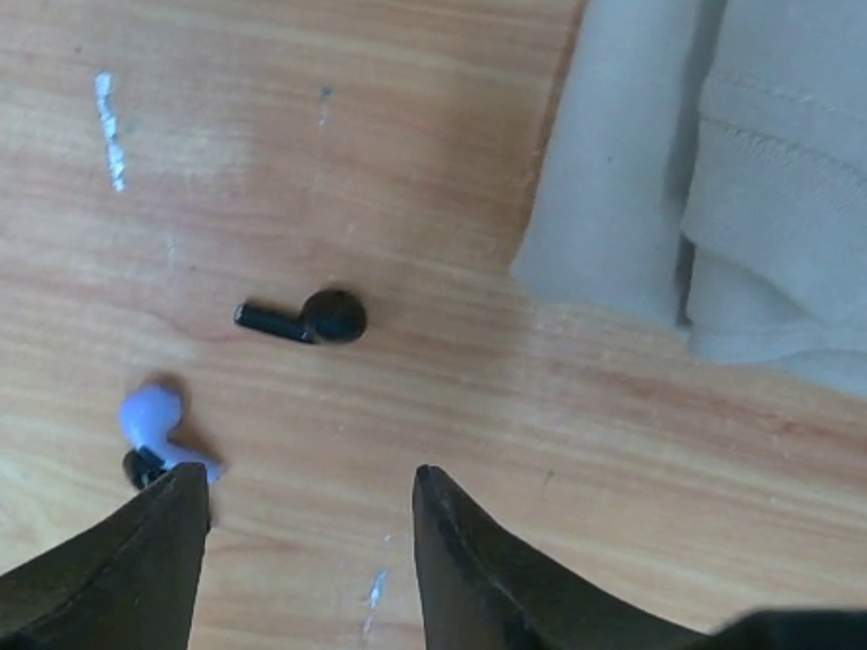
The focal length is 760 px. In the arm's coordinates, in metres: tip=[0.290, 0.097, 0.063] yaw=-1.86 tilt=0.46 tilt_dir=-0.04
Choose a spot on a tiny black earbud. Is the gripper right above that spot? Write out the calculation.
Tiny black earbud: at (331, 316)
Spot straight below the gripper: (338, 384)
Error right in the image ≈ -0.001 m
Error up in the image ≈ 0.022 m
Image right, in the arm's axes = (cos(yaw), sin(yaw)) = (cos(-1.86), sin(-1.86)) = (-0.285, -0.958)
Image up, in the arm's axes = (-sin(yaw), cos(yaw)) = (0.958, -0.285)
Move = error right * image right + error up * image up = -0.001 * (-0.285, -0.958) + 0.022 * (0.958, -0.285) = (0.021, -0.005) m
Goal = tip + move = (0.290, 0.097) + (0.021, -0.005) = (0.311, 0.092) m
Length of the move = sqrt(0.021^2 + (-0.005)^2) = 0.022 m
Lined up (within 0.02 m)? 0.022 >= 0.02, so no
